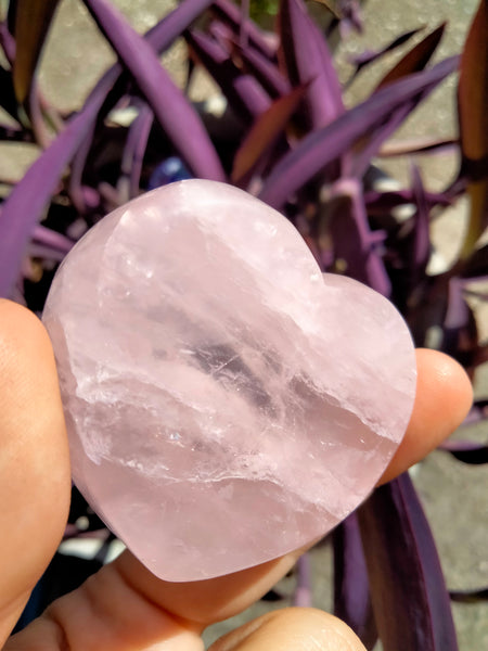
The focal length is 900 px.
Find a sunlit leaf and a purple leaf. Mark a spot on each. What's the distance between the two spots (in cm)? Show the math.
Sunlit leaf: at (266, 131), depth ~ 30.9 cm
Purple leaf: at (347, 131), depth ~ 30.1 cm
Offset in the image plane ~ 2.7 cm
Depth offset = 30.9 - 30.1 = 0.8 cm
Straight-line distance = sqrt(offset in the image plane**2 + depth offset**2) = sqrt(2.7**2 + 0.8**2) = 2.8 cm
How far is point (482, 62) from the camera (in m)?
0.287
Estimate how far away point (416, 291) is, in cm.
35.3
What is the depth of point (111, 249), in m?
0.242
